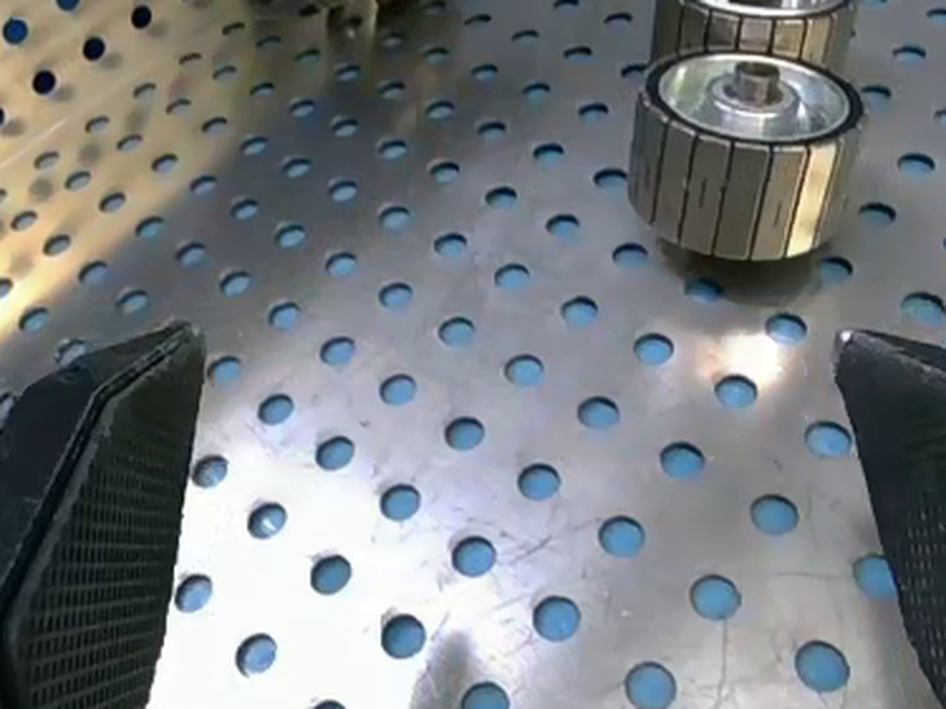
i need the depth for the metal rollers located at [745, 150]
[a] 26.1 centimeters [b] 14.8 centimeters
[b] 14.8 centimeters

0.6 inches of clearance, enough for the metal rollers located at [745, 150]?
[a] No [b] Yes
[a] No

